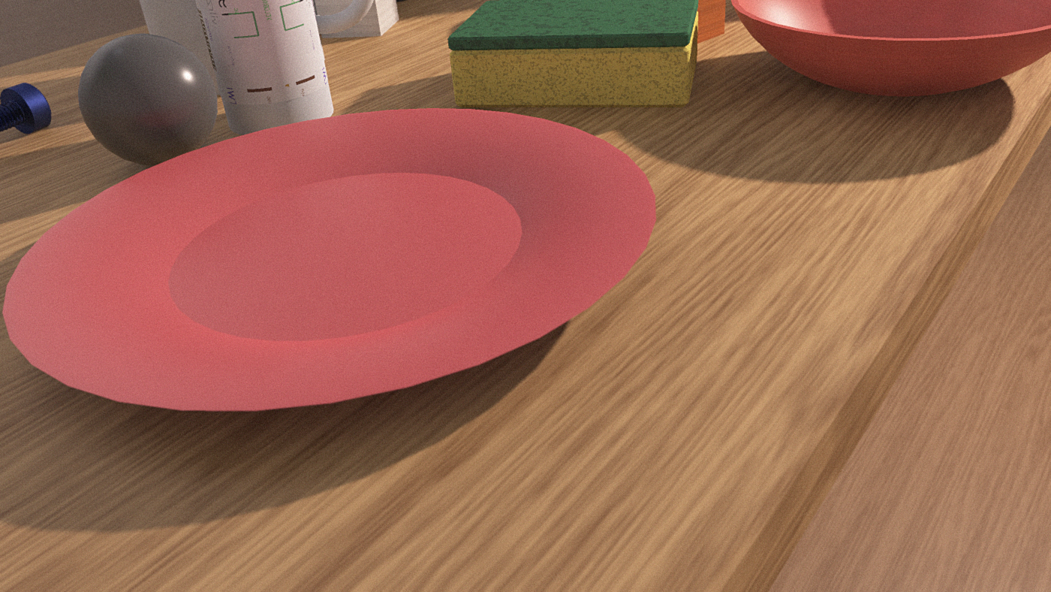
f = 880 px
Checking: how far is the ball at (x=147, y=98) from my camera right now? Reply in plain English.
Seen from the camera, the ball at (x=147, y=98) lies at a depth of 0.346 m.
How far is the plate at (x=329, y=259) from me, looking through this camera? Reply in plain English.
The depth of the plate at (x=329, y=259) is 0.284 m.
Let me know the depth of the sponge at (x=576, y=54). Reply in plain English.
The estimated depth of the sponge at (x=576, y=54) from the camera is 0.386 m.
whats closer to the camera the spot at (x=38, y=344) or the bowl at (x=901, y=56)
Reply in plain English.
When the spot at (x=38, y=344) and the bowl at (x=901, y=56) are compared by distance to the camera, the closer is the spot at (x=38, y=344).
The spot at (x=497, y=1) or the spot at (x=474, y=394), which one's closer? Reply in plain English.
Checking the spot at (x=474, y=394) against the spot at (x=497, y=1), the one with less depth is the spot at (x=474, y=394).
Depth reading at the spot at (x=109, y=281)? Reply in plain English.
In this image, the depth of the spot at (x=109, y=281) is roughly 0.270 m.
